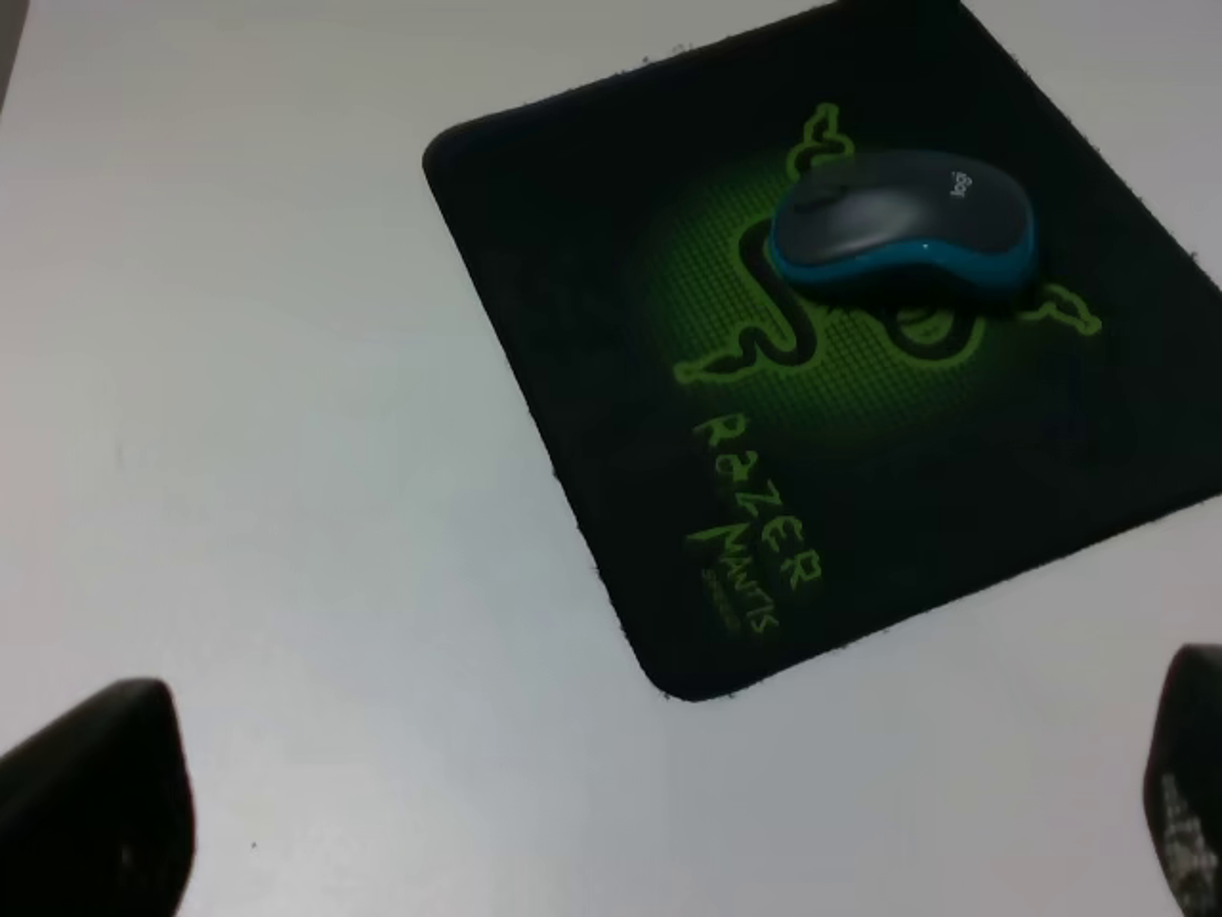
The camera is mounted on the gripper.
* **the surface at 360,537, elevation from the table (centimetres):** 0.0
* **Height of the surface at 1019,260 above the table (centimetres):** 2.4
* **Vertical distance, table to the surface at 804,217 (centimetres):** 2.3
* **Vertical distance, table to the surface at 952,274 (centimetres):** 2.2
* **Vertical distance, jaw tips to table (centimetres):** 23.2
